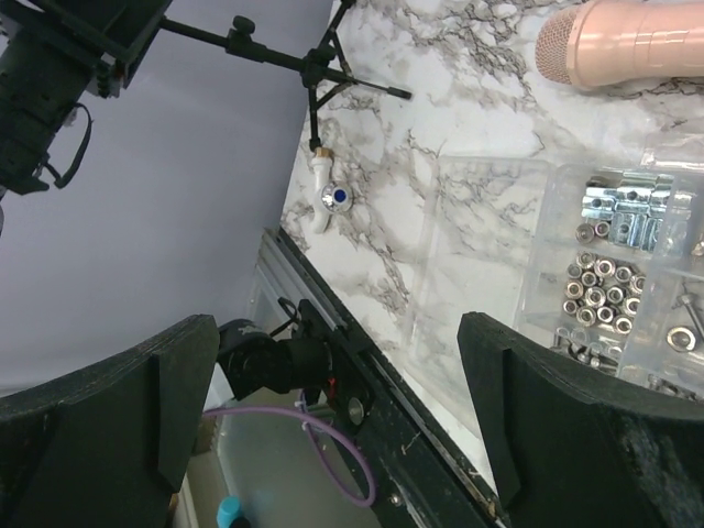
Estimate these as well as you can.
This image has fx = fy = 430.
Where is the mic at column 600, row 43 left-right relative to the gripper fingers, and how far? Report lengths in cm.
right 14.2
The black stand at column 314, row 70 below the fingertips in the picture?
nope
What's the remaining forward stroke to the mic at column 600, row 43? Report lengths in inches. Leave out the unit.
6.4
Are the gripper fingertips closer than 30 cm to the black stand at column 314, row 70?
nope
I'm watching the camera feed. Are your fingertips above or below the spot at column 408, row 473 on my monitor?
above
